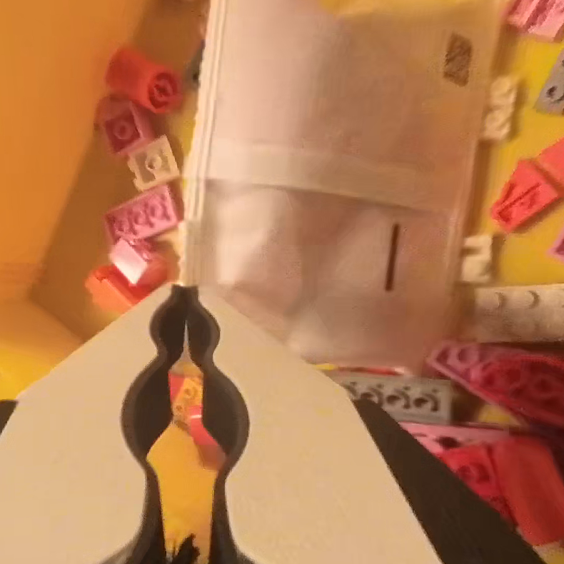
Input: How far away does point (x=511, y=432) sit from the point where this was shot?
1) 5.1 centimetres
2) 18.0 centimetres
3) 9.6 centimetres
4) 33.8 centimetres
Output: 2) 18.0 centimetres
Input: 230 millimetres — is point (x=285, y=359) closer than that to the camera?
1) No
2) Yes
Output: 2) Yes
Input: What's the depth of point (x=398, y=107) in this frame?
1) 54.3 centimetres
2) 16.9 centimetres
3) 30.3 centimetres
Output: 2) 16.9 centimetres
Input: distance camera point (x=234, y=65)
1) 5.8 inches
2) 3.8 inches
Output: 1) 5.8 inches
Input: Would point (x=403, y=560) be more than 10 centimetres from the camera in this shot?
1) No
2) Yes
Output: 1) No
